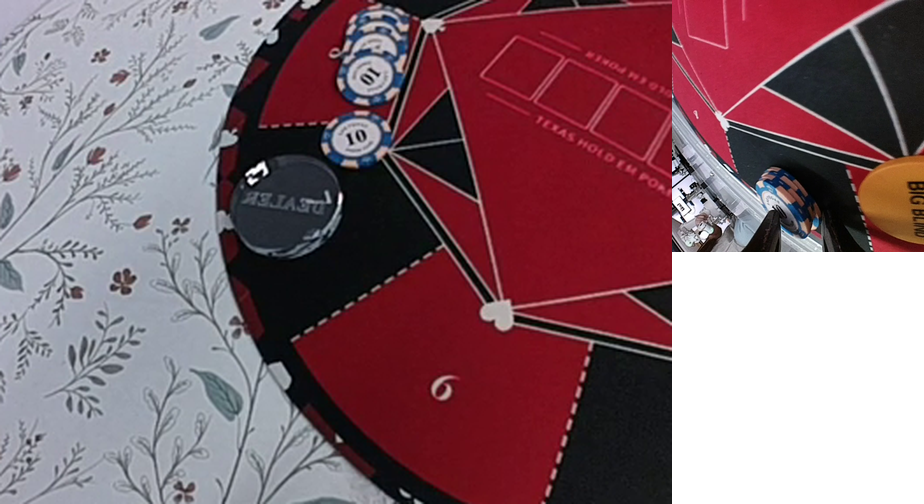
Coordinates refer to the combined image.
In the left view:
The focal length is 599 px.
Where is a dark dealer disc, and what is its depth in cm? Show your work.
Location: (287, 206)
Edge pixels: (235, 192), (340, 219)
Apparent size = √((340 - 235)² + (219 - 192)²) = 108 px
True size ≈ 6.0 cm
Depth = focal length × true size / apparent size = 599 × 6.0 / 108 = 33.3 cm
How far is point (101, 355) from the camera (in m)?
0.307
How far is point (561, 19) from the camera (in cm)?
34.4
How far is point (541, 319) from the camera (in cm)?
26.1
